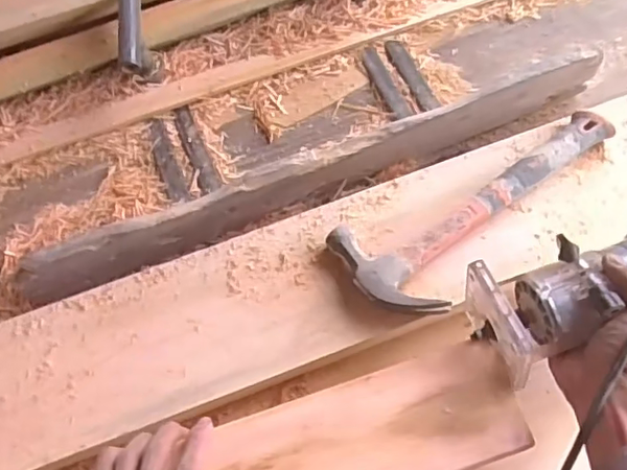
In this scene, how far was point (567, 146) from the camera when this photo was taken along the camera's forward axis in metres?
0.620

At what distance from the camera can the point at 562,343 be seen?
18.71 inches

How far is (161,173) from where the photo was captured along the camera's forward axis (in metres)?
0.708

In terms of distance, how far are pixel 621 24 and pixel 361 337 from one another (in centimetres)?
55.6

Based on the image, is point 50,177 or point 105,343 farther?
point 50,177

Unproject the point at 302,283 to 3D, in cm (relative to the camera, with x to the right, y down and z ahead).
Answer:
(-1.1, 4.9, 59.6)

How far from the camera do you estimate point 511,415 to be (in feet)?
1.573

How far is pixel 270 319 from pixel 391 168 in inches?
9.08

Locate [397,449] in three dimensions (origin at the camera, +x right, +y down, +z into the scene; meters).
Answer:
(0.067, 0.170, 0.468)

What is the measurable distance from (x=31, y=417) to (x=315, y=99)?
1.565ft

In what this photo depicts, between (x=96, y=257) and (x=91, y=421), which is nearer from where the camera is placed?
(x=91, y=421)

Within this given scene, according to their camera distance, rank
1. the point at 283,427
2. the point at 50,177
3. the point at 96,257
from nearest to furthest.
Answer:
the point at 283,427
the point at 96,257
the point at 50,177

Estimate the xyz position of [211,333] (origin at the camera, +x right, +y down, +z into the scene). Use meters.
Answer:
(-0.101, 0.098, 0.581)

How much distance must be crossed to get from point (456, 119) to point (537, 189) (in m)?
0.117

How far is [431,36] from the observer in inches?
30.72

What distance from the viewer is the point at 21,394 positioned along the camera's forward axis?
564mm

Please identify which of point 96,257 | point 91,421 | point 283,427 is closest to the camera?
point 283,427

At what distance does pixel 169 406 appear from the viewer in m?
0.552

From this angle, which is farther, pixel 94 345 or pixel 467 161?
pixel 467 161

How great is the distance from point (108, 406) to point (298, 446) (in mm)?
201

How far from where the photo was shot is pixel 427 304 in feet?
1.855

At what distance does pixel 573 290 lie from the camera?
0.470m

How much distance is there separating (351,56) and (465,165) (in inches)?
9.20
